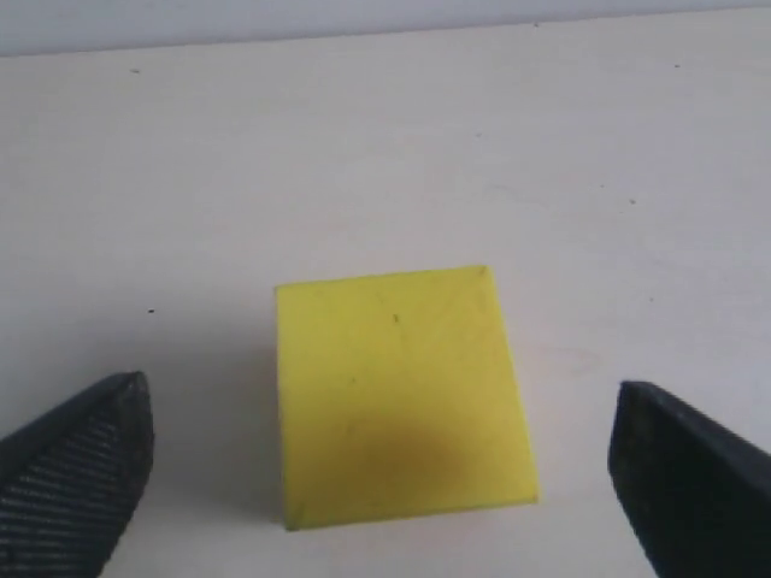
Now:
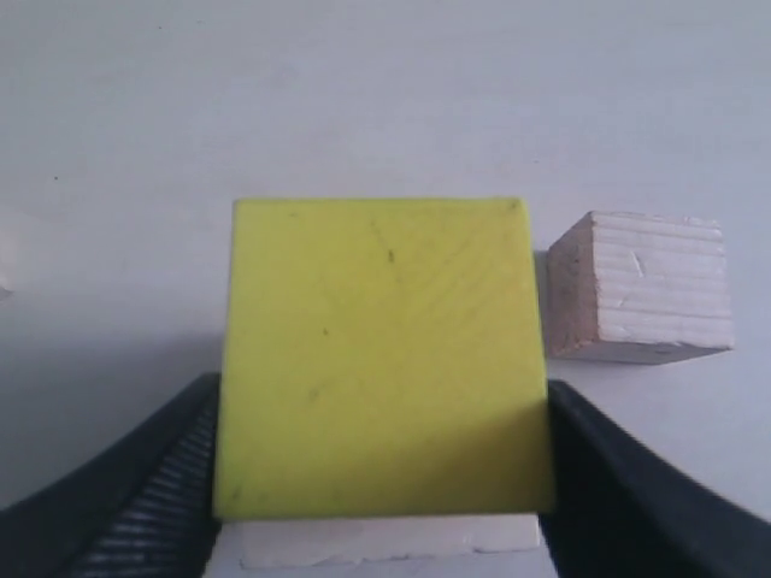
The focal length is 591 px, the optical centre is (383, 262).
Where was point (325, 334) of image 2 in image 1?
moved
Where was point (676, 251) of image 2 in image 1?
out of view
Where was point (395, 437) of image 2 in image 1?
moved
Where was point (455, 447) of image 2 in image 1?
moved
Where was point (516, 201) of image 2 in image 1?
moved
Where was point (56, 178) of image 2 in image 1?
out of view
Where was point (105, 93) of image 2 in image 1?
out of view
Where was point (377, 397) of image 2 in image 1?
moved
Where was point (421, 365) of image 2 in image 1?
moved
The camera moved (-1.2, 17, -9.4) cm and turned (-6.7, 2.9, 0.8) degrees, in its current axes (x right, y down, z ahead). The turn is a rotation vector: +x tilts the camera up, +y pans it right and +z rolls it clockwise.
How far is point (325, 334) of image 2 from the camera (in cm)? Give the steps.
Same point in image 1: it moved, so can't triangulate
Depth ≈ 10.0 cm
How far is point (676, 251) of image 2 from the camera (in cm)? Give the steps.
Same point in image 1: out of view, so can't triangulate
Depth ≈ 22.0 cm
